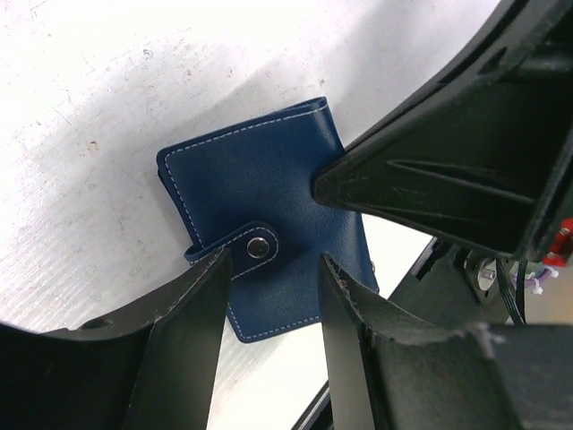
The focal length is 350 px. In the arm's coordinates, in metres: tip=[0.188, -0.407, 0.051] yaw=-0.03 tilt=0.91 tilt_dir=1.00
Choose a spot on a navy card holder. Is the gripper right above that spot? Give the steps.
Navy card holder: pixel (237, 181)
Where the gripper would land: (262, 255)
Error right in the image: about -0.011 m
Error up in the image: about 0.033 m
Image right, in the arm's axes = (cos(yaw), sin(yaw)) = (cos(-0.03), sin(-0.03)) = (1.000, -0.030)
Image up, in the arm's axes = (-sin(yaw), cos(yaw)) = (0.030, 1.000)
Move = error right * image right + error up * image up = -0.011 * (1.000, -0.030) + 0.033 * (0.030, 1.000) = (-0.010, 0.033) m
Target = tip + move = (0.188, -0.407) + (-0.010, 0.033) = (0.178, -0.374) m
Length of the move = sqrt((-0.010)^2 + 0.033^2) = 0.034 m
Lined up (within 0.02 m)? 0.034 >= 0.02, so no
